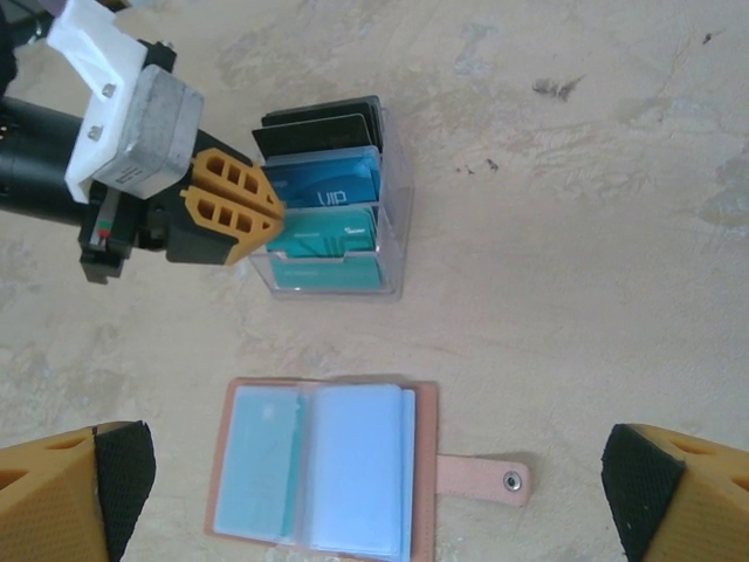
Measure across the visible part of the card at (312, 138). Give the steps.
Actual size ≈ 2.0 cm
Opposite edges: (310, 121), (314, 151)
Size in pixels = √((314 − 310)² + (151 − 121)²) = 30 px
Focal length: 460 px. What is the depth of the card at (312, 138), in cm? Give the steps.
Distance from the camera = focal length × actual size / size in pixels = 460 × 2.0 / 30 = 30.7 cm
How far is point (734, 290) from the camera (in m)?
0.254
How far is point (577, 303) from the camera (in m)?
0.281
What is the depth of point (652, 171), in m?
0.293
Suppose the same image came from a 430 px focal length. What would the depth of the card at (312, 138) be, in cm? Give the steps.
Distance from the camera = focal length × actual size / size in pixels = 430 × 2.0 / 30 = 28.7 cm
